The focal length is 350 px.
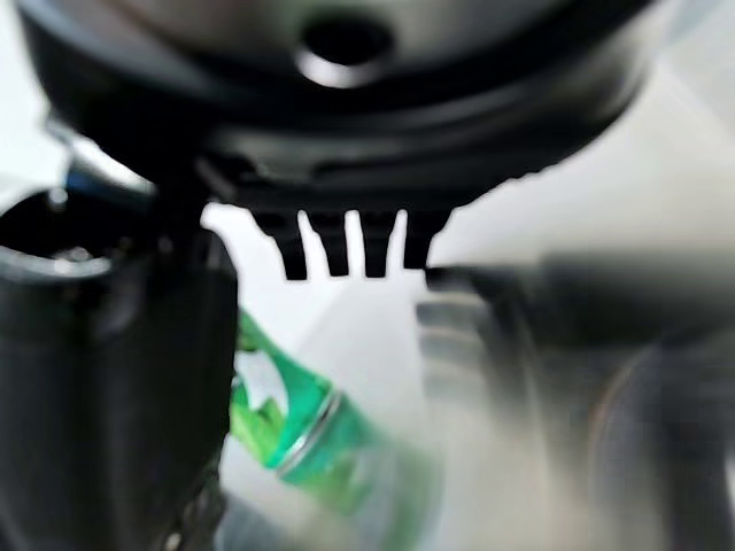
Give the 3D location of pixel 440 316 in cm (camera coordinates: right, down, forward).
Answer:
(3.2, 1.3, 15.1)

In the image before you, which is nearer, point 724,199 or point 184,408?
point 184,408

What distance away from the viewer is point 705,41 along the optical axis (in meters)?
0.122

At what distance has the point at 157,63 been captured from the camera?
0.045 m

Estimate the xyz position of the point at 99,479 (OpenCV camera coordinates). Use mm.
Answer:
(-46, 33, 60)

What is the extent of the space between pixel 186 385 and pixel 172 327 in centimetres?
1.3

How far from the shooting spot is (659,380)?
0.223 ft

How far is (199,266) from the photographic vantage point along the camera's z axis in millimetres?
67

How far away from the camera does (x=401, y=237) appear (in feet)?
0.447

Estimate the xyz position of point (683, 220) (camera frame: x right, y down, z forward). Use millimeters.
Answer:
(73, -15, 79)

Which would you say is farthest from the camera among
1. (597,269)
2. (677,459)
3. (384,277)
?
(384,277)

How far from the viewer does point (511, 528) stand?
0.078m

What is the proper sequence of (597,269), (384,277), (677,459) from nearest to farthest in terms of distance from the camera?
(677,459), (597,269), (384,277)

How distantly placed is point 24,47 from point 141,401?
0.057m

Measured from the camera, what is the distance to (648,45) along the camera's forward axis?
50 millimetres

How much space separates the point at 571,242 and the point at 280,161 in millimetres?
78

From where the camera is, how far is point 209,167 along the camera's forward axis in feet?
0.206

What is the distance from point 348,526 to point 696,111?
0.576ft

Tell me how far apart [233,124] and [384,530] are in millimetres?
103

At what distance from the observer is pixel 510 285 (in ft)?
0.324

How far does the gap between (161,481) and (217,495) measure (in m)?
0.027

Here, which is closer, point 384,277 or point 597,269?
point 597,269
